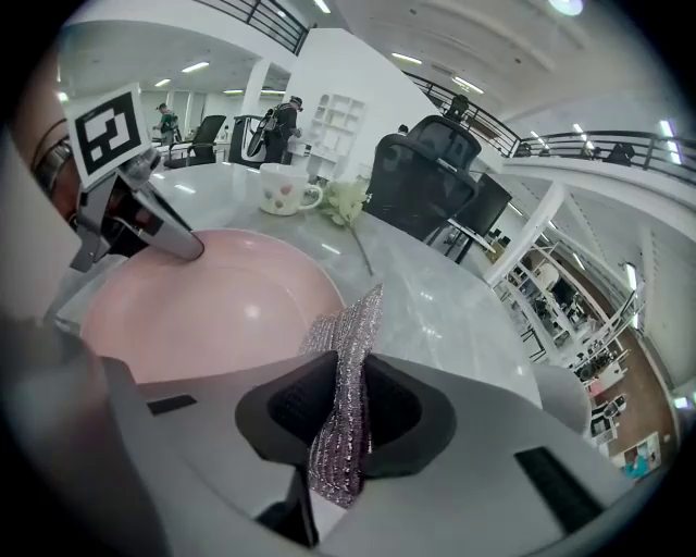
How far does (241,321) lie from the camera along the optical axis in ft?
0.472

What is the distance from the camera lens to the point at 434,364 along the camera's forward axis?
184 millimetres

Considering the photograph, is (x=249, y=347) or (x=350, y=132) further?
(x=350, y=132)

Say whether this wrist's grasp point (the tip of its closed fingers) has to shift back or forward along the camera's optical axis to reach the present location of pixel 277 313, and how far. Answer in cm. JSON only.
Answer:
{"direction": "forward", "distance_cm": 5.8}

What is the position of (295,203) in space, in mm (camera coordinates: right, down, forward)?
(-113, -143, 319)

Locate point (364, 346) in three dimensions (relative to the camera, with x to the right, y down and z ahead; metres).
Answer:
(0.010, 0.047, 0.101)

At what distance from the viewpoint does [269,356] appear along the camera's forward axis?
0.431 feet

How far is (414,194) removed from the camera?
677 mm

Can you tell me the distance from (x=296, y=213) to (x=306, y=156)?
142.63 inches

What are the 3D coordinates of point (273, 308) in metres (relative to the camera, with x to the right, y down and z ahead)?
(-0.082, 0.038, 0.167)

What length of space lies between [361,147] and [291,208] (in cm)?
348.8

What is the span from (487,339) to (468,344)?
7.9 cm

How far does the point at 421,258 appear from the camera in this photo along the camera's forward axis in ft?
1.331

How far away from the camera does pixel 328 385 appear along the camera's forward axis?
89 mm

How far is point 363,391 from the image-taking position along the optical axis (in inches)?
3.53

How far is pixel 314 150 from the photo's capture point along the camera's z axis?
3.026 meters

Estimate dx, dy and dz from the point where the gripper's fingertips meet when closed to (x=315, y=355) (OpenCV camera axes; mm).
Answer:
(-14, -1, -10)

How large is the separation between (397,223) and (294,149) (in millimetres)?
3464

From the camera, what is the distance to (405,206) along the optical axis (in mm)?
732

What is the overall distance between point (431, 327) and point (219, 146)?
14.845ft

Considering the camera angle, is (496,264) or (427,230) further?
(496,264)

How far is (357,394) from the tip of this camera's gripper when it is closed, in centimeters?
3.1

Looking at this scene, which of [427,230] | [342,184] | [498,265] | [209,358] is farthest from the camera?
[498,265]

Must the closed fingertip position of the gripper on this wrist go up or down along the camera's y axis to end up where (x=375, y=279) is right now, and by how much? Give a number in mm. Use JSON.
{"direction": "up", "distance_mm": 43}

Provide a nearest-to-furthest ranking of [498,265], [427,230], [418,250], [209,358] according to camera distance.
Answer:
[209,358] → [418,250] → [427,230] → [498,265]

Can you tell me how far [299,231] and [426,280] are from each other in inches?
10.98

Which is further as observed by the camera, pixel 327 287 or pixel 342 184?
pixel 342 184
